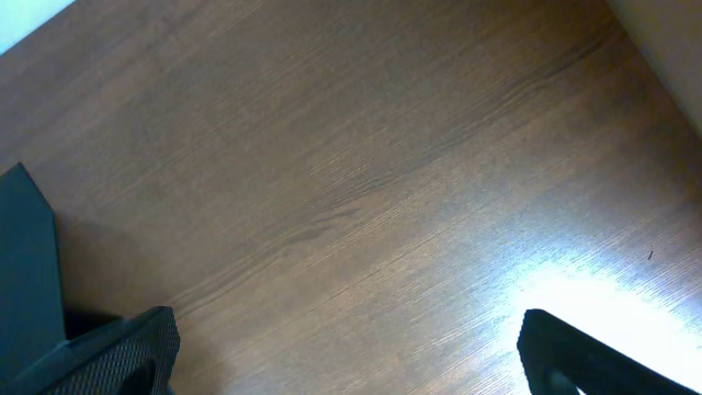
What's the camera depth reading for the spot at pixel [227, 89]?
0.443m
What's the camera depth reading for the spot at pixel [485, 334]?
0.420m
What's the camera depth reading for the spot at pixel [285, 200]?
0.437m
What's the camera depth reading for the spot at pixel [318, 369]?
0.434m
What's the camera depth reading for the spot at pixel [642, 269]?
0.407m
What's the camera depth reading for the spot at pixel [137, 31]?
0.452m
